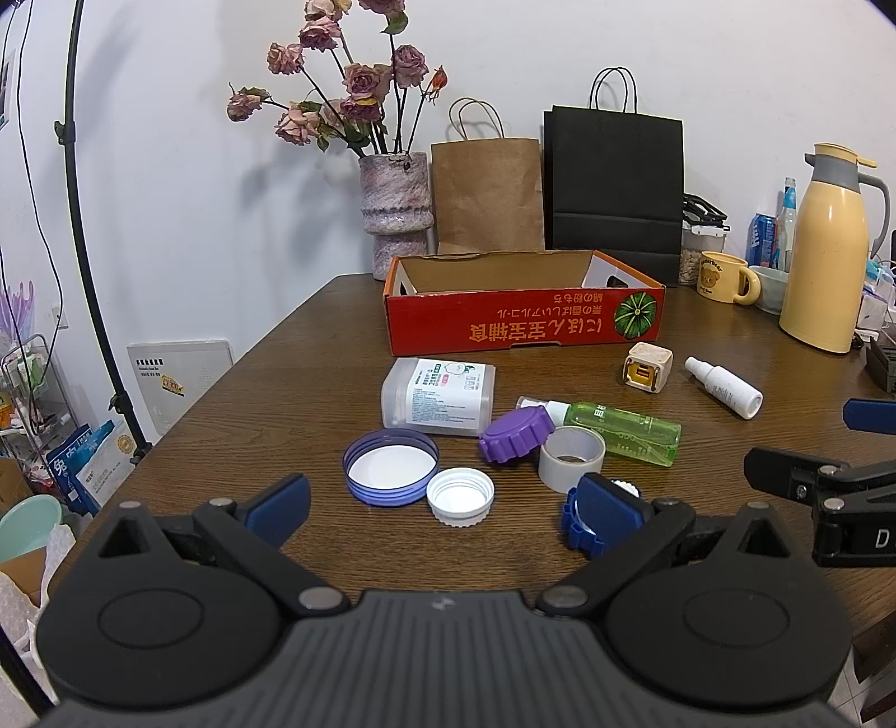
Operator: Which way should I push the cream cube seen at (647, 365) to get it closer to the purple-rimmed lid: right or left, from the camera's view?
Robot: left
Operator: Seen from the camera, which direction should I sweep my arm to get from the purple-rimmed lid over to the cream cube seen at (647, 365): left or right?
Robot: right
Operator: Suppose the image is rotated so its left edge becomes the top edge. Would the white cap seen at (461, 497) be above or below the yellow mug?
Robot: above
